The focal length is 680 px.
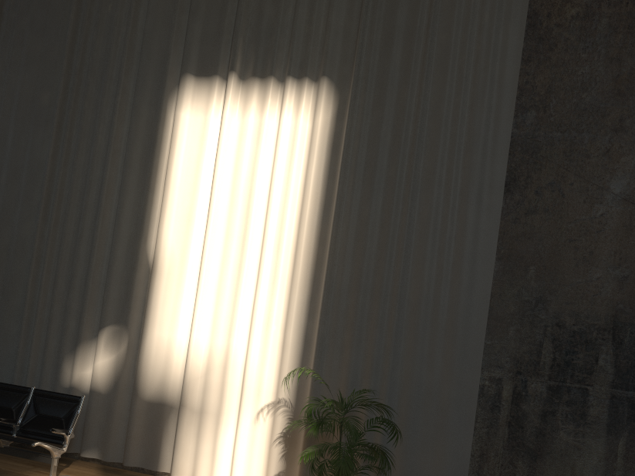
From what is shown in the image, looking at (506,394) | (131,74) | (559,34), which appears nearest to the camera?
(506,394)

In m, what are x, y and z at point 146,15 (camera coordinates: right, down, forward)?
(-1.98, -2.54, 8.18)

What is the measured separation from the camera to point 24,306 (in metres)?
7.70

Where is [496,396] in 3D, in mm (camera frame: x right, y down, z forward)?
(1723, 1516, 6452)

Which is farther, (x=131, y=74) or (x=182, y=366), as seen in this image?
(x=131, y=74)

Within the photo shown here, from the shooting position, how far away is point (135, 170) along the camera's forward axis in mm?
7729

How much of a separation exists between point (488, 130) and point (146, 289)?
393 cm

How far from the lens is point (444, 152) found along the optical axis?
6.91 metres

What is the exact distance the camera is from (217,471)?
677 centimetres

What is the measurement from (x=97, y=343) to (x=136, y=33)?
3.59 meters

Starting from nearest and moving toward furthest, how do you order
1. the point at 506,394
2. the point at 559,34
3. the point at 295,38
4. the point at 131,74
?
the point at 506,394
the point at 559,34
the point at 295,38
the point at 131,74

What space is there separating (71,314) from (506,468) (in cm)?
495

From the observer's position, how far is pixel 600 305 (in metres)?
6.41

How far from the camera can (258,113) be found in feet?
24.6

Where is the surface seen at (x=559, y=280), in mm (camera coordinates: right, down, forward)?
(2296, 410, 6546)

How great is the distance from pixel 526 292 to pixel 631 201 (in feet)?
4.08

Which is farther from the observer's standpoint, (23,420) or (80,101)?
(80,101)

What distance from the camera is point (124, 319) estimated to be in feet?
24.2

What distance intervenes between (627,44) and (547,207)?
168 cm

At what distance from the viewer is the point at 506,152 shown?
6779 mm

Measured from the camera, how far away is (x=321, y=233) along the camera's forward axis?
7070 mm

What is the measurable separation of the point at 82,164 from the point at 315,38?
2.99 m
